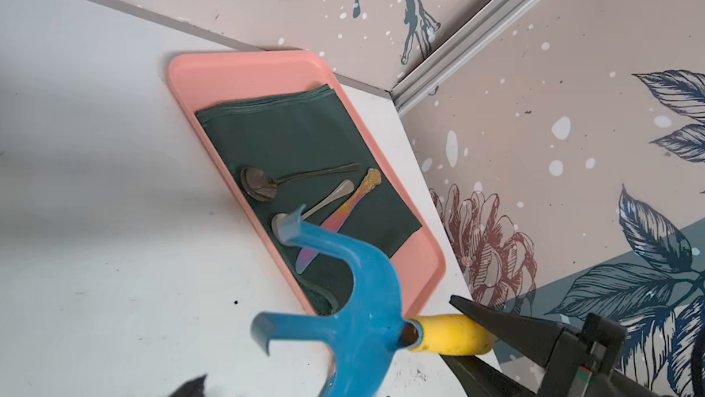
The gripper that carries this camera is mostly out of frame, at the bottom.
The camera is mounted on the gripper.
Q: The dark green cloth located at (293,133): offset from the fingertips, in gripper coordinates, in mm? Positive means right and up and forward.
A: -130, -91, 400
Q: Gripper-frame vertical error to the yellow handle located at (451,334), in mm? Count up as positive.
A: -96
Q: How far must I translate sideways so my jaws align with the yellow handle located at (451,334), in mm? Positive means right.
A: 33
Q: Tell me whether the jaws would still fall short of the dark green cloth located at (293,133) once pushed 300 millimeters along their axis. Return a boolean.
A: True
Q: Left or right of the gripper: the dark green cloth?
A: left
